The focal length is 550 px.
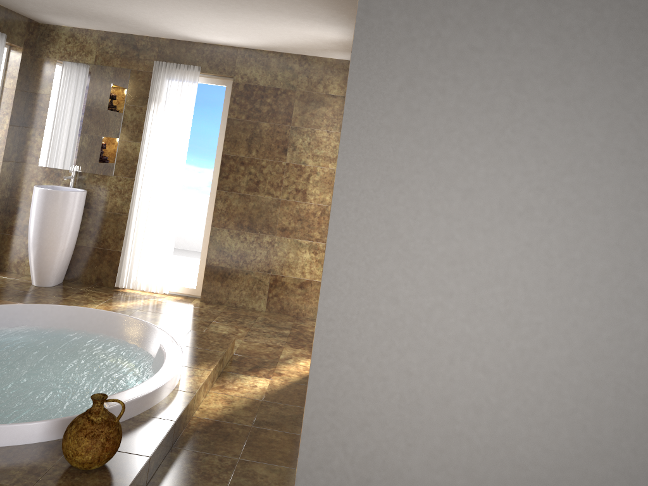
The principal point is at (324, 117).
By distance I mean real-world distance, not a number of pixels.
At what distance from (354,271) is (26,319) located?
132 inches

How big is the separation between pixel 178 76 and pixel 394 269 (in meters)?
4.41

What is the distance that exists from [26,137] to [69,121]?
0.47m

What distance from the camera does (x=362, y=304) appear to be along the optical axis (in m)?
1.43

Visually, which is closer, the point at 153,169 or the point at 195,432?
the point at 195,432

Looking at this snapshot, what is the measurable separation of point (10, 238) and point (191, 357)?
117 inches

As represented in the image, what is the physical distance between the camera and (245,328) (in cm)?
462

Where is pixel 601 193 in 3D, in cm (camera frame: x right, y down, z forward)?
(72, 20, 142)

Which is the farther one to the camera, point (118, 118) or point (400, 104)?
point (118, 118)

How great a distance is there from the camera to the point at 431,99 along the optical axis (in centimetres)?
147

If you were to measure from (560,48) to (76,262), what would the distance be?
5.20m

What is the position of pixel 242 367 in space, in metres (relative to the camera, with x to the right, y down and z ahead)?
(-0.56, 1.73, 3.78)

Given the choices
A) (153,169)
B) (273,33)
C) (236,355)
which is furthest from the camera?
(153,169)

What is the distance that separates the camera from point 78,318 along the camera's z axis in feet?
12.8

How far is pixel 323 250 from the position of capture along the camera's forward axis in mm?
5213

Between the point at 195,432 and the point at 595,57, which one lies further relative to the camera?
the point at 195,432

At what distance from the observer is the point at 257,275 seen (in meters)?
5.23

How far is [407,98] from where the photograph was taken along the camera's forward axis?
1.48 m

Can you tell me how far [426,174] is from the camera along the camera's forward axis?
1.45 metres

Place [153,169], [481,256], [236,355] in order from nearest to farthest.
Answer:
[481,256] < [236,355] < [153,169]

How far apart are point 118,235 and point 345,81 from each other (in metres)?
2.68

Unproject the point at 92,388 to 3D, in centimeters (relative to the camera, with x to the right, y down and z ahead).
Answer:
(-128, 149, 301)

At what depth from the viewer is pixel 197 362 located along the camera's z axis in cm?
345
